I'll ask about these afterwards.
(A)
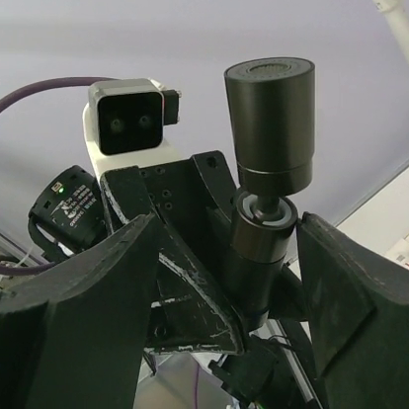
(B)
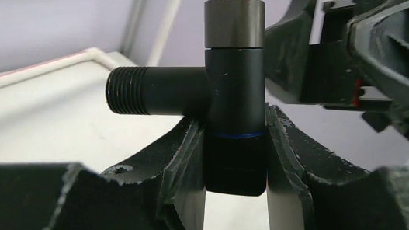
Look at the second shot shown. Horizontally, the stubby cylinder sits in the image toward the left.
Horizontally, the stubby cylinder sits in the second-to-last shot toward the right.
